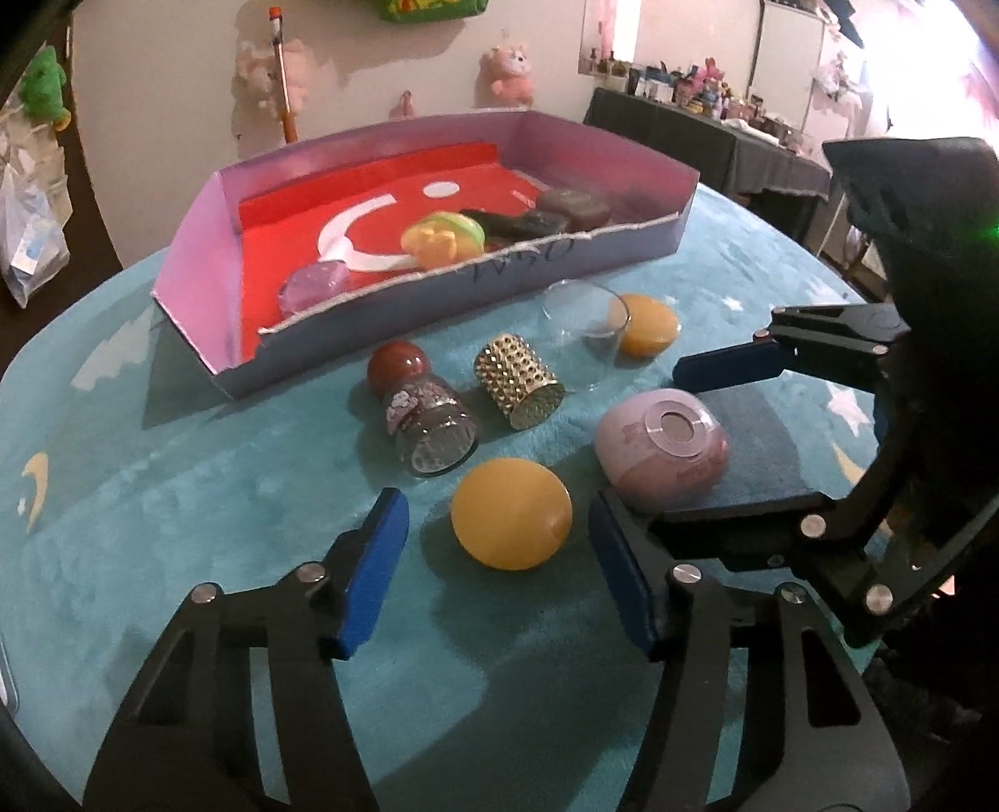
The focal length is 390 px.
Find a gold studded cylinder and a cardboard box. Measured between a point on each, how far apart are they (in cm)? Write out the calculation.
Gold studded cylinder: at (525, 390), depth ≈ 13.7 cm
Cardboard box: at (650, 190), depth ≈ 25.1 cm
Offset across the image ≈ 19.3 cm
Depth offset = 25.1 - 13.7 = 11.4 cm
Total distance = sqrt(offset across the image^2 + depth offset^2) = sqrt(19.3^2 + 11.4^2) = 22.4 cm
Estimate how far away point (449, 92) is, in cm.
97.1
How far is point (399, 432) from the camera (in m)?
0.123
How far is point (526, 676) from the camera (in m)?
0.094
